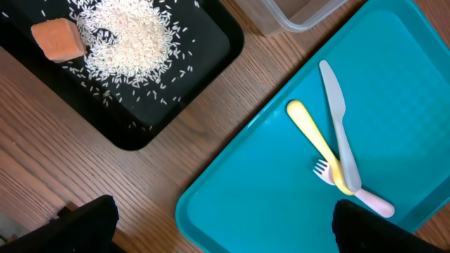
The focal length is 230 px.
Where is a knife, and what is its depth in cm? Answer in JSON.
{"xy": [352, 178], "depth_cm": 31.2}
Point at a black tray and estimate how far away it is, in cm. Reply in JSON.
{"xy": [214, 30], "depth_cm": 27.1}
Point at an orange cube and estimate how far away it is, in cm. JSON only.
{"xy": [55, 32], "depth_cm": 23.3}
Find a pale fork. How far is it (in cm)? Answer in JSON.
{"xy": [380, 206], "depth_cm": 33.5}
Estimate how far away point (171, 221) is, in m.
0.32
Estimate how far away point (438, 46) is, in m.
0.29
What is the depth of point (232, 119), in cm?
29.6
